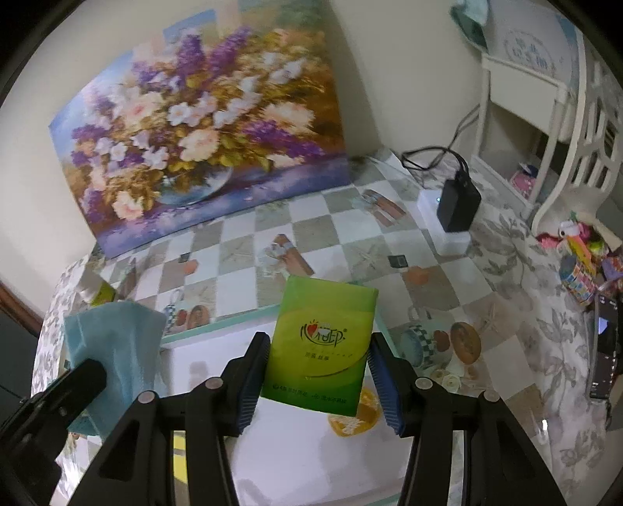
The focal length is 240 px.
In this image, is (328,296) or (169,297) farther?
(169,297)

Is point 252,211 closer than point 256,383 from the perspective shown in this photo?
No

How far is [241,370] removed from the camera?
8.5 cm

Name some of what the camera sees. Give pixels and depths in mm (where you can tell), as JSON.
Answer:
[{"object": "blue cloth", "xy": [116, 343]}, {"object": "green tissue pack", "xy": [321, 346], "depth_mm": 103}, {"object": "black charger", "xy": [458, 202], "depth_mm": 240}]

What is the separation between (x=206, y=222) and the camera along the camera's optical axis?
423 millimetres

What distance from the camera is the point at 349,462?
0.583ft

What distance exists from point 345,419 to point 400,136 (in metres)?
0.522

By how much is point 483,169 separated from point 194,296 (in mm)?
643

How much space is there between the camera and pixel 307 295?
0.113 metres

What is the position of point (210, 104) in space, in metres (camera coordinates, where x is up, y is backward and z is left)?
(0.275, -0.287, 0.169)

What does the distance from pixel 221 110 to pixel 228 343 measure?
353 mm

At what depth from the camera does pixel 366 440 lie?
18.8cm

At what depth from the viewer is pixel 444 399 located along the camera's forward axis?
0.065m

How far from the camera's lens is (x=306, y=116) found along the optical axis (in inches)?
12.90

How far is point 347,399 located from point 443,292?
0.752ft

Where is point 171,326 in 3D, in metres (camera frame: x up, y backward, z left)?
(-0.076, -0.298, 0.211)

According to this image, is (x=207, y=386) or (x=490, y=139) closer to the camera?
(x=207, y=386)

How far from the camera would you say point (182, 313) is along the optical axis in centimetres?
30.8
